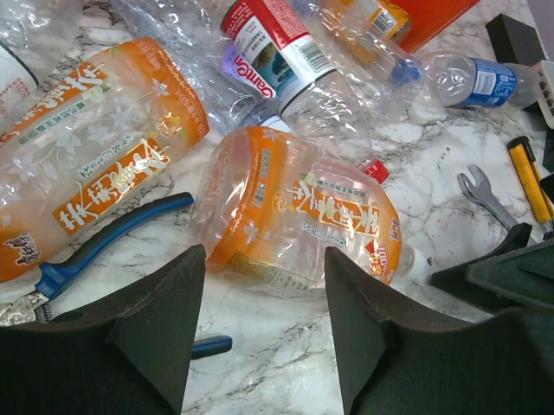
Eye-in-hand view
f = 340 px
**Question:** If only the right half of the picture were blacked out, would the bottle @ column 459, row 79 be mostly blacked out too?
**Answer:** yes

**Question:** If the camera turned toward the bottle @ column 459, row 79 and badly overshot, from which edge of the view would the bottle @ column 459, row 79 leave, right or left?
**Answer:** left

